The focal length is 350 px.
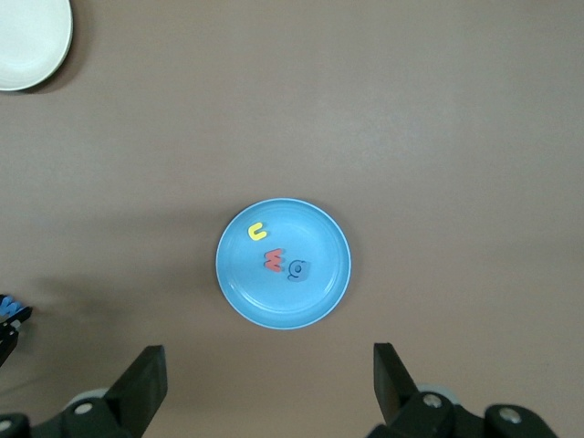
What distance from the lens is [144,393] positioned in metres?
0.126

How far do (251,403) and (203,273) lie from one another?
0.231 meters

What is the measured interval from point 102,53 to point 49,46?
7.1 centimetres

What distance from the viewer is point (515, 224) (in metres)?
0.521

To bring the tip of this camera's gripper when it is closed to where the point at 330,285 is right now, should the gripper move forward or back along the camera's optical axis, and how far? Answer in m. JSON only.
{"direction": "forward", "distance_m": 0.368}

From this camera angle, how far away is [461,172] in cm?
51.3

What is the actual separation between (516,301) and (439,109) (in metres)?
0.315

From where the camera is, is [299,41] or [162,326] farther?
[162,326]

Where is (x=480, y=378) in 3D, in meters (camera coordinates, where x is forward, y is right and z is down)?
(0.558, 0.297, 0.252)

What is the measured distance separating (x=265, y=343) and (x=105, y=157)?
0.374 metres

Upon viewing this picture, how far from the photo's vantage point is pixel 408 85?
1.635 ft

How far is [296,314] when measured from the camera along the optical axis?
21.11 inches

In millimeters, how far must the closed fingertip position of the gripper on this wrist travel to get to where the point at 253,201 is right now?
378

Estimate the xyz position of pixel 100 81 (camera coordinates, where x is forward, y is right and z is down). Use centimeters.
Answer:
(50.8, -28.0, -20.2)

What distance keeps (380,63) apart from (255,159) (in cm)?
22.3

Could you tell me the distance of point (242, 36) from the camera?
49.5 centimetres

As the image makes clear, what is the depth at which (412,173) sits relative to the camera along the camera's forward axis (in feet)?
1.691

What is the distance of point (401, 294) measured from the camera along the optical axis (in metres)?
0.541

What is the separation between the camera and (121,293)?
552 mm

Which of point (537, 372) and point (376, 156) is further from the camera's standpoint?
point (537, 372)

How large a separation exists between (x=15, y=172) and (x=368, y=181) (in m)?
0.530

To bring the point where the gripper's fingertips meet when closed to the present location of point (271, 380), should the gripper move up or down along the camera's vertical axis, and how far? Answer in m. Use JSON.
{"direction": "down", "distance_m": 0.199}

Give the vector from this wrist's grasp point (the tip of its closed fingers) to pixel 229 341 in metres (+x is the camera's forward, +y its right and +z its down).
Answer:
(0.395, -0.092, 0.133)

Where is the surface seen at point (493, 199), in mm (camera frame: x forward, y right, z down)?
(517, 294, -31)

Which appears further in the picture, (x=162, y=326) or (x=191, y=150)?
(x=162, y=326)
